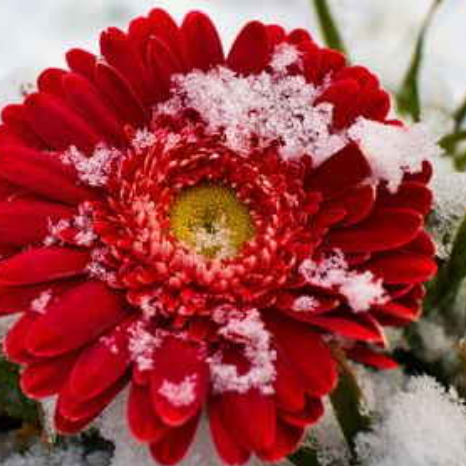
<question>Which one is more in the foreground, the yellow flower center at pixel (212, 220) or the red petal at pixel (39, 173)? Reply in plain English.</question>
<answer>Measured from the camera, the closer of the yellow flower center at pixel (212, 220) and the red petal at pixel (39, 173) is the red petal.</answer>
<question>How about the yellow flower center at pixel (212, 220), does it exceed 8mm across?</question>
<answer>yes</answer>
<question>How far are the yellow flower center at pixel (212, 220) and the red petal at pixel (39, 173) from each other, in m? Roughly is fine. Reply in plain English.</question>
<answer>distance from the yellow flower center at pixel (212, 220) to the red petal at pixel (39, 173) is roughly 0.04m</answer>
